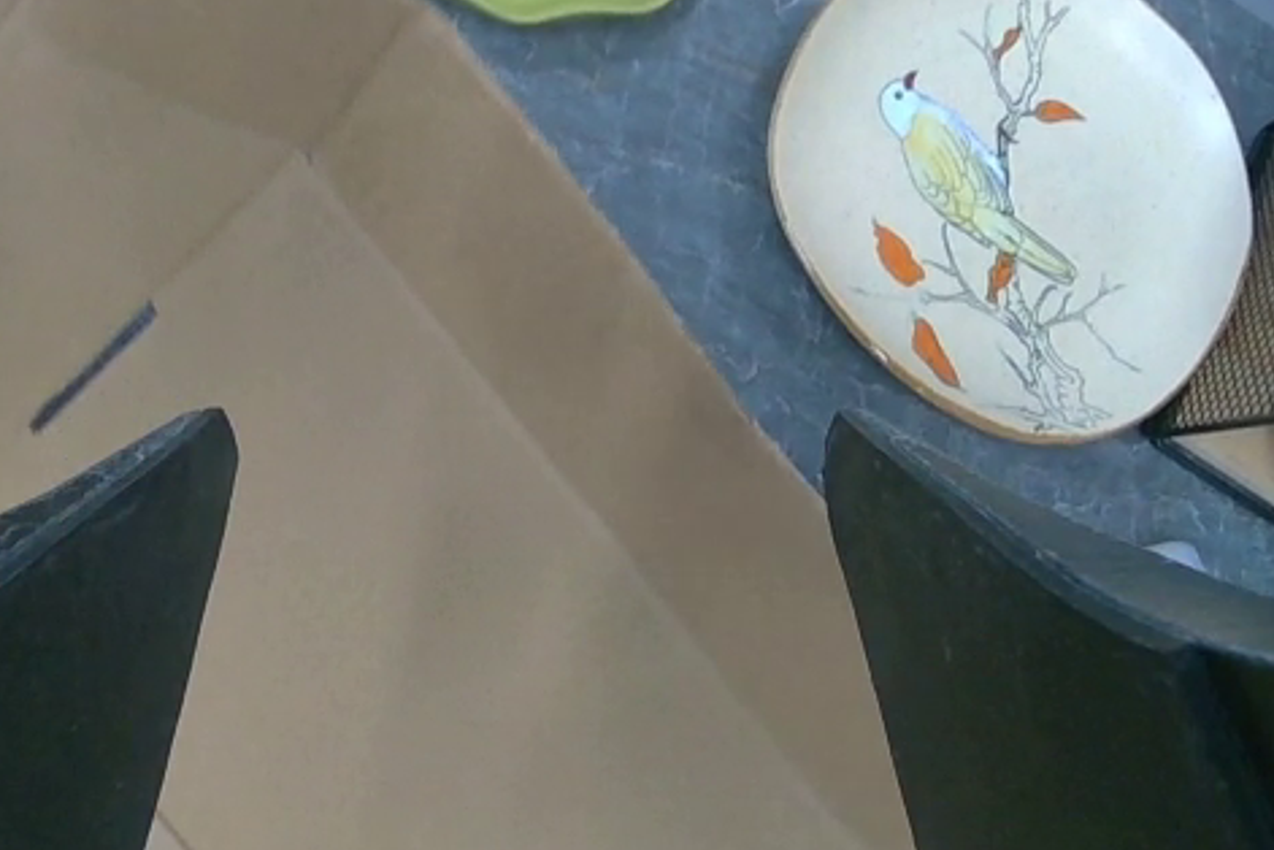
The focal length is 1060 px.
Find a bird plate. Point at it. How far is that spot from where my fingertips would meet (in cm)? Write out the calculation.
Where the fingertips would meet: pixel (525, 437), depth ~ 14.9 cm
Bird plate: pixel (1010, 171), depth ~ 41.6 cm
Forward = object depth - fingertip depth = 41.6 - 14.9 = 26.7 cm
Right of the fingertips ~ 18.8 cm
Down from the fingertips ~ -6.7 cm
Distance = sqrt(forward**2 + right**2 + down**2) = sqrt(26.7**2 + 18.8**2 + (-6.7)**2) = 33.3 cm
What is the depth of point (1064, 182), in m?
0.420
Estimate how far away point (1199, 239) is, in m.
0.413
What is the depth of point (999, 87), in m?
0.424
